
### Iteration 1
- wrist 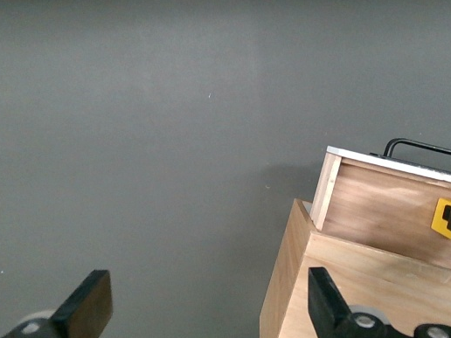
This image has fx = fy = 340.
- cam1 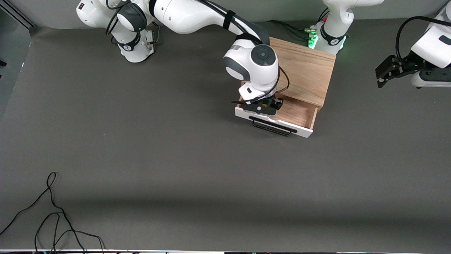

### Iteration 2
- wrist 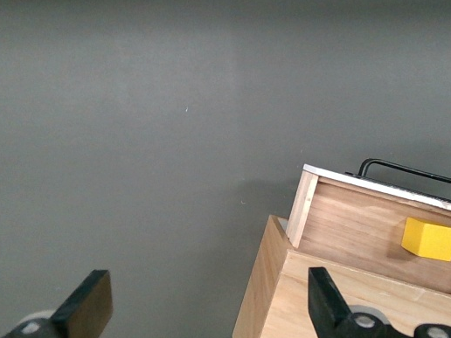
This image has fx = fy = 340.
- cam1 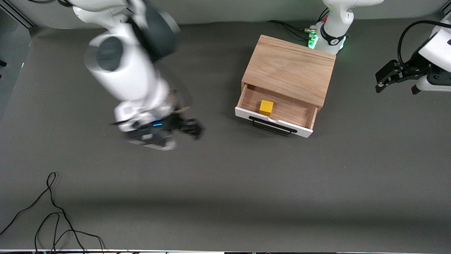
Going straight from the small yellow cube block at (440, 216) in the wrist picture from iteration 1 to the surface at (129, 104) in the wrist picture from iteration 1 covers 56 cm.
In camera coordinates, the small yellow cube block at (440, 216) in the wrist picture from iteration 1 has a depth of 48 cm.
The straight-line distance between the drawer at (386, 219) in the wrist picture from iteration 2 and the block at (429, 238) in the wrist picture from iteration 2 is 6 cm.
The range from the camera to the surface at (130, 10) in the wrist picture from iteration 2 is 61 cm.
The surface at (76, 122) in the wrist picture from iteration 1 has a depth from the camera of 67 cm.
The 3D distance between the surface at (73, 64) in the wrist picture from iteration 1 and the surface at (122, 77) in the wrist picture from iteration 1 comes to 10 cm.
